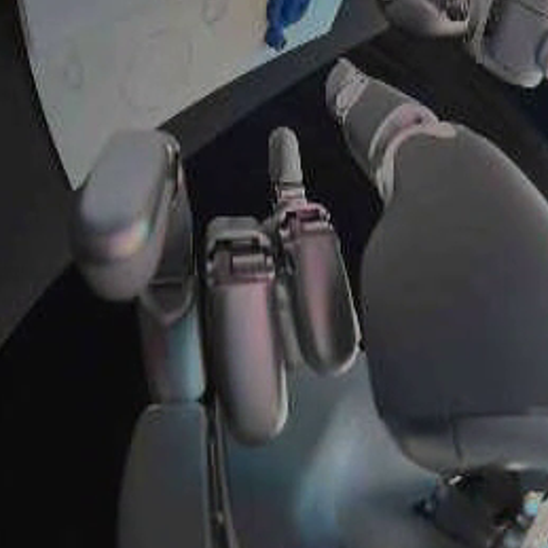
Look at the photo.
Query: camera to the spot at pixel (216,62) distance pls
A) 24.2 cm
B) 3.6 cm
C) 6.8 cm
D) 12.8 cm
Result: A)
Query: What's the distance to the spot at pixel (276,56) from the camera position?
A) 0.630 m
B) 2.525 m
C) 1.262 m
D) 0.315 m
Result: D)
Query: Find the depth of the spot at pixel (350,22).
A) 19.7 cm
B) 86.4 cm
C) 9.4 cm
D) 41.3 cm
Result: D)
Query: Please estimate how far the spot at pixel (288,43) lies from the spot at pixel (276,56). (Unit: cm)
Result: 2.4 cm
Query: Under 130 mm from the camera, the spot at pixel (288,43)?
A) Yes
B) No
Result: B)
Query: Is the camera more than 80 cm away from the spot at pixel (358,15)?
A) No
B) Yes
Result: A)
